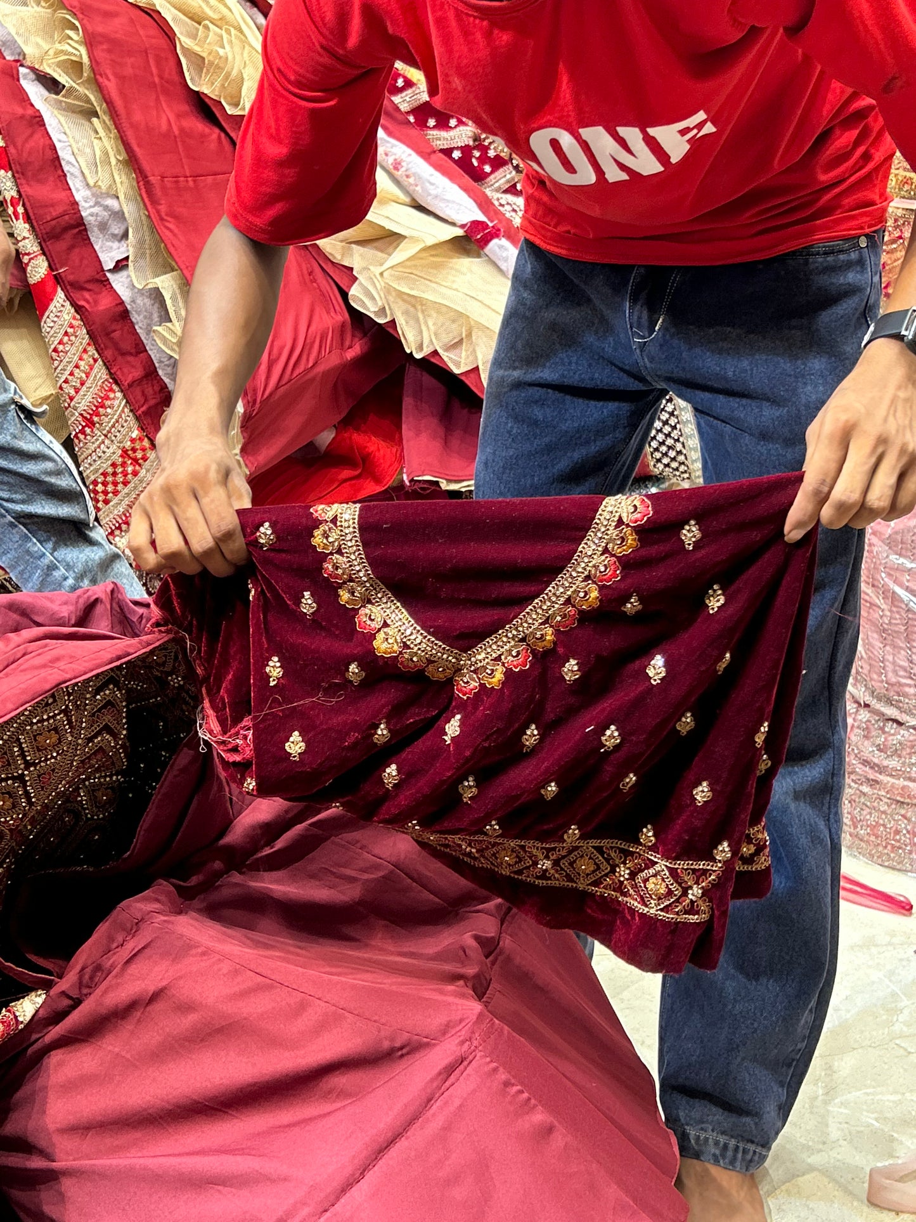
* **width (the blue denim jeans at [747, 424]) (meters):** 0.4
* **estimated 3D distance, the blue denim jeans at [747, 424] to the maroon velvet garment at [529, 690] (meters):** 0.3
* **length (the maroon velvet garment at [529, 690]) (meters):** 0.5
